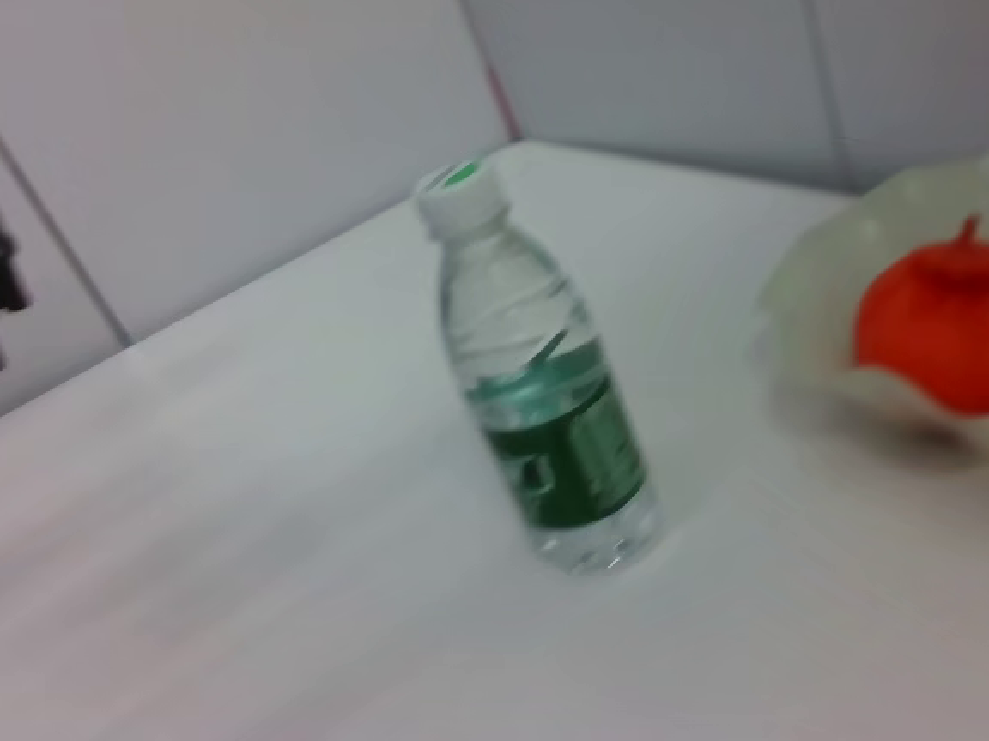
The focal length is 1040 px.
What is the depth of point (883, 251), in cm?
51.0
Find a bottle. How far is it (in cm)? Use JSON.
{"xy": [526, 359], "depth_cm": 38.7}
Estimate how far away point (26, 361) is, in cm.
83.4
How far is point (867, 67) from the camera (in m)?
0.619
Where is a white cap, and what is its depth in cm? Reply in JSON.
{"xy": [457, 199], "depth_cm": 36.9}
